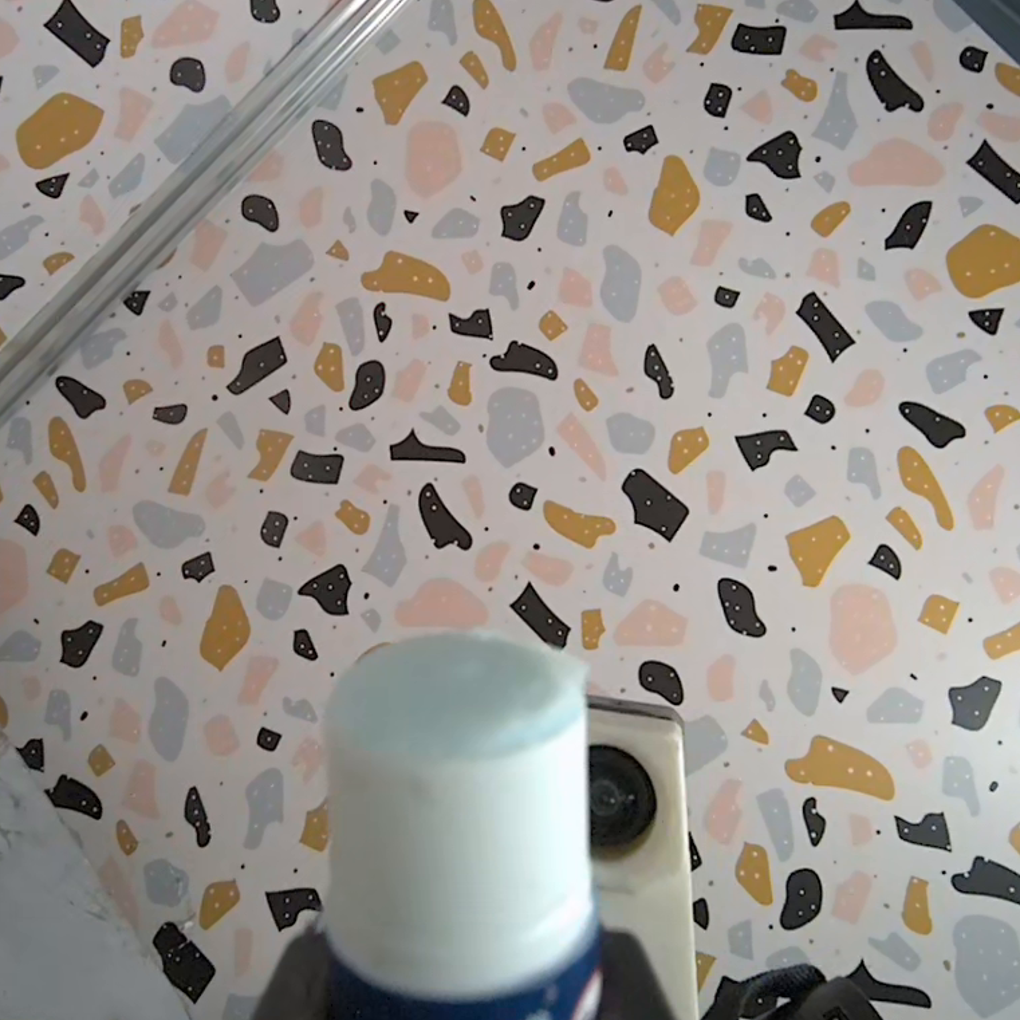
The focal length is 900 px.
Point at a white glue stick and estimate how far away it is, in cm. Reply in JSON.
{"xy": [463, 933], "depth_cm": 6.7}
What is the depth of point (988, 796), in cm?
65.4
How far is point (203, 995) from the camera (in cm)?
70.0
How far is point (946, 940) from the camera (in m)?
0.641
